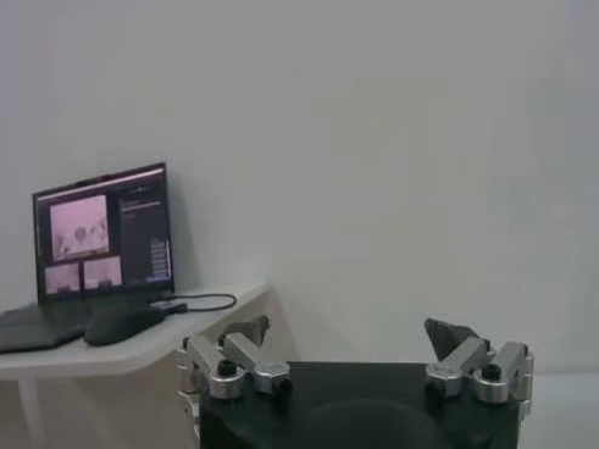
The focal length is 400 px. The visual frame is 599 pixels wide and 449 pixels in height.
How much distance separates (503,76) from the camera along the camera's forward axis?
23.80 inches

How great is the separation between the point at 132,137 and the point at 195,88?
7.03 inches

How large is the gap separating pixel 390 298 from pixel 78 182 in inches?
27.59

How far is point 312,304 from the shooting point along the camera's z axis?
742 millimetres

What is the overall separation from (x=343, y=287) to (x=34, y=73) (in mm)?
846

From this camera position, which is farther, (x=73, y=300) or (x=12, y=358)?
(x=73, y=300)

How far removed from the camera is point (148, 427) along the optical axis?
0.89m

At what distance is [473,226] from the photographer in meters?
0.63

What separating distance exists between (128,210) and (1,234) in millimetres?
413

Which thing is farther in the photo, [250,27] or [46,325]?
[250,27]

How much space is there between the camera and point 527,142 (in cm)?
59.7

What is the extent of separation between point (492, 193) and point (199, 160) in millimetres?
546

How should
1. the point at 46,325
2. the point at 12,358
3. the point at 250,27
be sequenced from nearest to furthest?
1. the point at 12,358
2. the point at 46,325
3. the point at 250,27

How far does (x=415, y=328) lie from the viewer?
0.68 meters

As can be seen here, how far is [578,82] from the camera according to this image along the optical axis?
56.7 cm

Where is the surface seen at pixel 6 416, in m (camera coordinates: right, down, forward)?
(-0.716, 0.471, 1.038)

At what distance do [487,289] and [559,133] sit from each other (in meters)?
0.27

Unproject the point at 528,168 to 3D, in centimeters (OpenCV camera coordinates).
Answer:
(35.9, -8.7, 59.9)

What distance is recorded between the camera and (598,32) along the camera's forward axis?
0.55 metres

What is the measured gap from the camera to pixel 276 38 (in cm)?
73.9

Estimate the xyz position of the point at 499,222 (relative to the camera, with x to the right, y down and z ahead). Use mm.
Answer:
(321, -3, 618)

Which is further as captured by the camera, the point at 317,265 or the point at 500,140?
the point at 317,265

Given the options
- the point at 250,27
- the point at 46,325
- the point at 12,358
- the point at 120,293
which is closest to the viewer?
the point at 12,358
